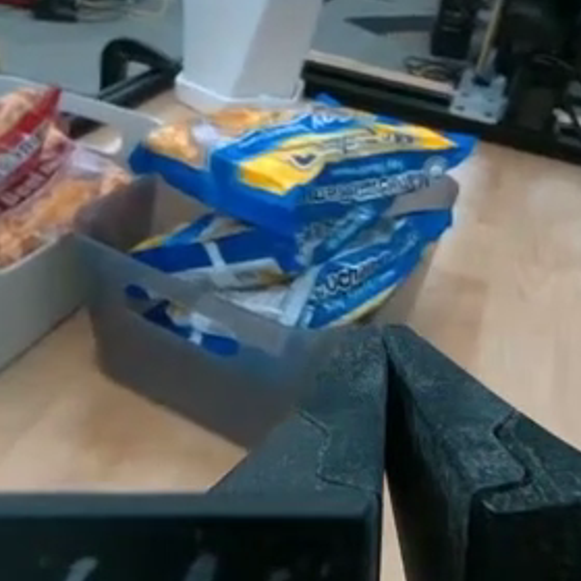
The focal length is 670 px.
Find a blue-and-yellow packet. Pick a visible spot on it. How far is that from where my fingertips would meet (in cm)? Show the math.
Where the fingertips would meet: at (383, 369), depth ~ 11.0 cm
Blue-and-yellow packet: at (289, 164), depth ~ 29.1 cm
Ahead = object depth - fingertip depth = 29.1 - 11.0 = 18.1 cm
Right of the fingertips ~ -2.4 cm
Down from the fingertips ~ -5.7 cm
Straight-line distance = sqrt(ahead**2 + right**2 + down**2) = sqrt(18.1**2 + (-2.4)**2 + (-5.7)**2) = 19.1 cm
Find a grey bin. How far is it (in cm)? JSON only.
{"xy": [235, 391], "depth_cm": 29.4}
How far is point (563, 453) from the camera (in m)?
0.067
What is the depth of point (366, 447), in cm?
6.8
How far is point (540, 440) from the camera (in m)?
0.070
